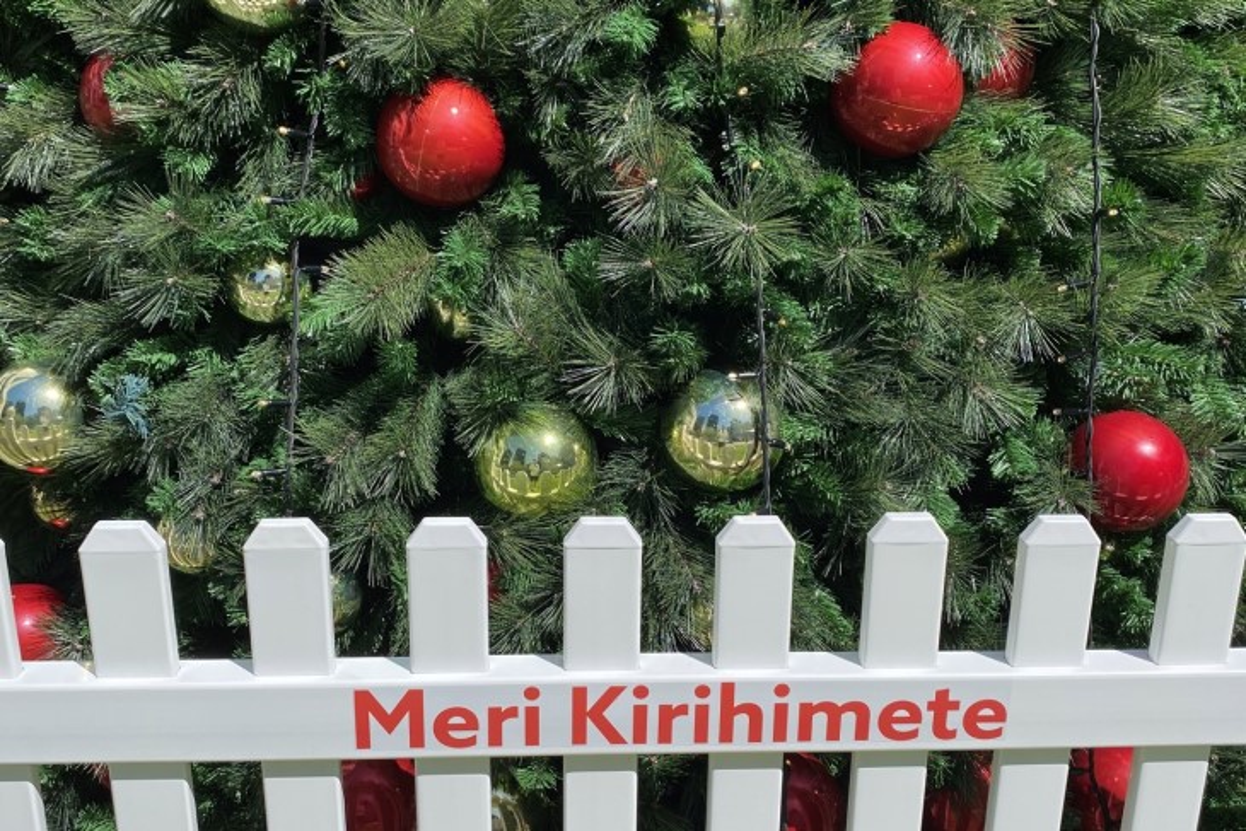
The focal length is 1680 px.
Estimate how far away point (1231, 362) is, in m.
2.398
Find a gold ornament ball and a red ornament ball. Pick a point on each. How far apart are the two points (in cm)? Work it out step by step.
Gold ornament ball: pixel (719, 432), depth ≈ 203.8 cm
Red ornament ball: pixel (900, 92), depth ≈ 202.9 cm
Difference across the image ≈ 46.4 cm
Depth difference = 203.8 - 202.9 = 0.9 cm
Total distance = √(difference across the image² + depth difference²) = √(46.4² + 0.9²) = 46.4 cm
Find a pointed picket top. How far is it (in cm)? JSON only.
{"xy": [601, 533], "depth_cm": 185.5}
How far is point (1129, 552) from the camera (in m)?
2.222
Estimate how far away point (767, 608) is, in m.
1.892
